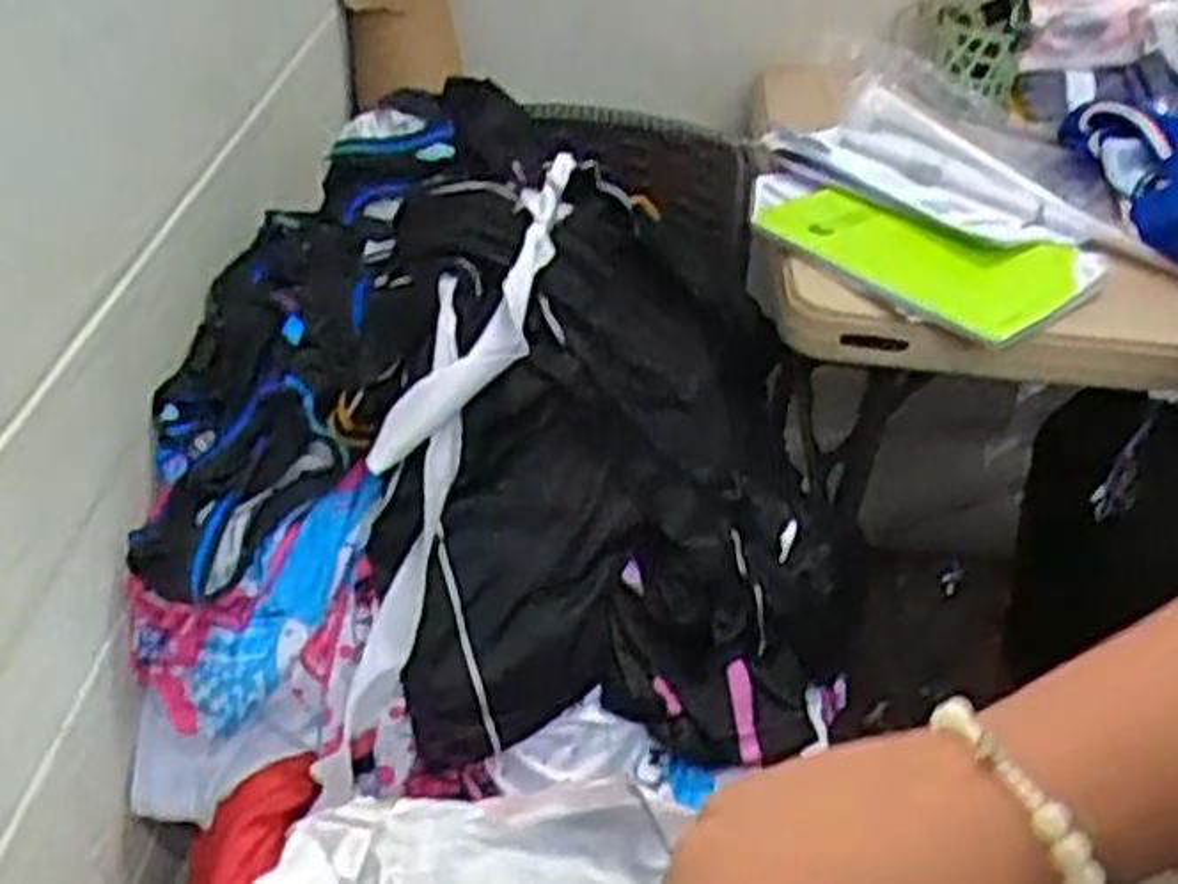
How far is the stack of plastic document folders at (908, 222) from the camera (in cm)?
109.3
